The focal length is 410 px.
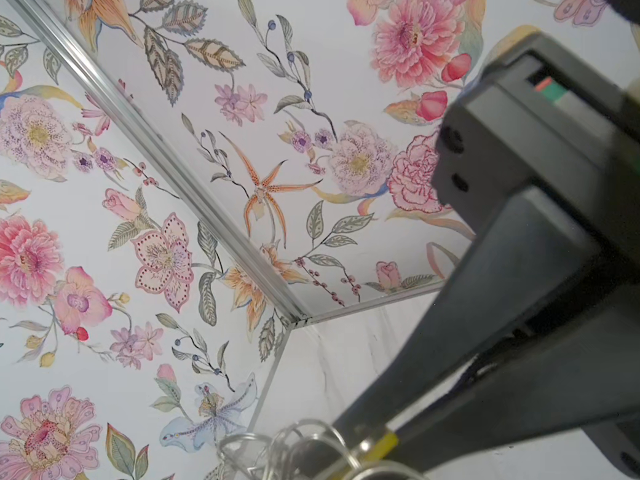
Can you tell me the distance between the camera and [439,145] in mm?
119

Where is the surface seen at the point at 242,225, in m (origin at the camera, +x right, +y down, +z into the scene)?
(-0.171, -0.028, 0.881)

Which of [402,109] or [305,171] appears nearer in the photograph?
[402,109]

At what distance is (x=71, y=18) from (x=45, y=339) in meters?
0.52

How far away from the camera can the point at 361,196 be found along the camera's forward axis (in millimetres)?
760

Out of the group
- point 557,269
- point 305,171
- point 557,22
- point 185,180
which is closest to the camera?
point 557,269

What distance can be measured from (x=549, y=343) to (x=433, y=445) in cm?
3.0

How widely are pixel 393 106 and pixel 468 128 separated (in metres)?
0.57

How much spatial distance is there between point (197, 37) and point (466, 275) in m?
0.69

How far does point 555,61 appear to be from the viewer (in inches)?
4.11

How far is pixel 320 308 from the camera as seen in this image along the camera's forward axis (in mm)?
974

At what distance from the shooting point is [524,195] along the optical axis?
0.09 meters

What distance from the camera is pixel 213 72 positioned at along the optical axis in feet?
2.27

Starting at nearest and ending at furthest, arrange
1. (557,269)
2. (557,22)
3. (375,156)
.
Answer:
(557,269), (557,22), (375,156)

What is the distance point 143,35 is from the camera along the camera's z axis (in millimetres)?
682

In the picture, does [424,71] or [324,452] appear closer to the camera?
[324,452]

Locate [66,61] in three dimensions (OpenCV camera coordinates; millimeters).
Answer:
(-460, -302, 718)

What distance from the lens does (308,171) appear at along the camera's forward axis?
0.76 metres

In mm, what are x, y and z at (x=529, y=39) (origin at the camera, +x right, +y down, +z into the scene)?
(47, -43, 109)

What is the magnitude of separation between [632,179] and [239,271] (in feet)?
2.81

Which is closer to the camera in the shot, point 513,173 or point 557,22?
point 513,173

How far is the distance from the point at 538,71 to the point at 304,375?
28.58 inches

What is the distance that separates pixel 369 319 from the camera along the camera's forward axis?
778 mm
